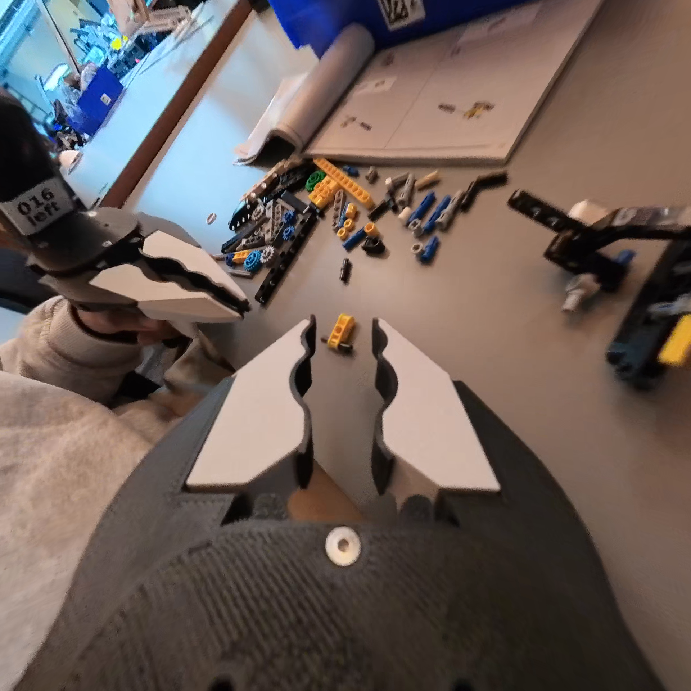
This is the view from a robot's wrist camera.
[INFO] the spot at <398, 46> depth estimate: 26.2cm.
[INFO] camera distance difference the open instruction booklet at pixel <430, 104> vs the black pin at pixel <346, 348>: 3.8cm.
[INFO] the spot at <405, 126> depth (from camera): 21.8cm.
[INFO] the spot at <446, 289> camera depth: 15.9cm.
